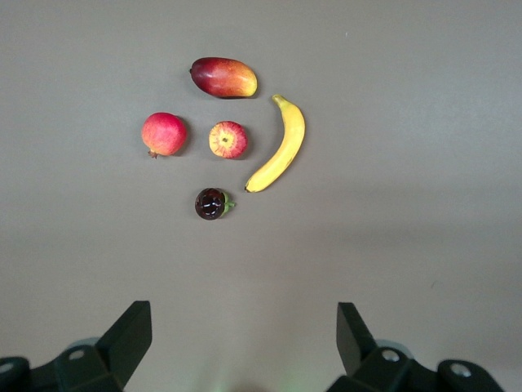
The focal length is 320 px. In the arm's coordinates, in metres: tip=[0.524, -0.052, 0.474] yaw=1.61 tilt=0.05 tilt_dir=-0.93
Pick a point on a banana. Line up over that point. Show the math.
Banana: pixel (276, 165)
Where the gripper would land: (269, 201)
Error right in the picture ~ 0.016 m
Error up in the picture ~ 0.073 m
Picture right, in the arm's axes = (cos(yaw), sin(yaw)) = (cos(1.61), sin(1.61)) = (-0.039, 0.999)
Picture up, in the arm's axes = (-sin(yaw), cos(yaw)) = (-0.999, -0.039)
Move = error right * picture right + error up * picture up = 0.016 * (-0.039, 0.999) + 0.073 * (-0.999, -0.039) = (-0.074, 0.013) m
Target = tip + move = (0.524, -0.052) + (-0.074, 0.013) = (0.450, -0.039) m
Distance to move = sqrt((-0.074)**2 + 0.013**2) = 0.075 m
Lined up to begin with (within 0.02 m)? 0.075 >= 0.02, so no
